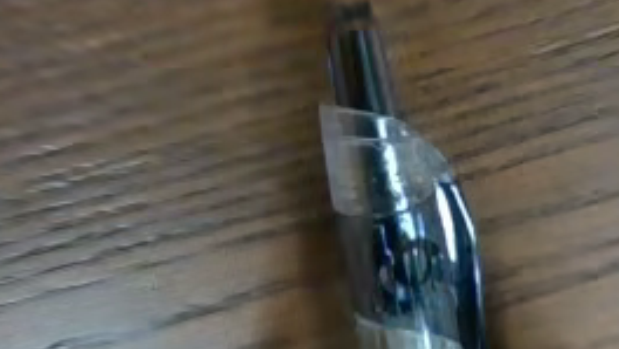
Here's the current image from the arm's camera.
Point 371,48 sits 8.1 centimetres from the camera.
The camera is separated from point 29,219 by 9.5 centimetres.
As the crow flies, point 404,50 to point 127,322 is 4.7 centimetres.
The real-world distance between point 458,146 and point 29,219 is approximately 5.0 centimetres.
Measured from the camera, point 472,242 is 8.7 centimetres away.
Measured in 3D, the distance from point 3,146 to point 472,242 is 5.4 centimetres.
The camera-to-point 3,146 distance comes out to 9.2 centimetres.
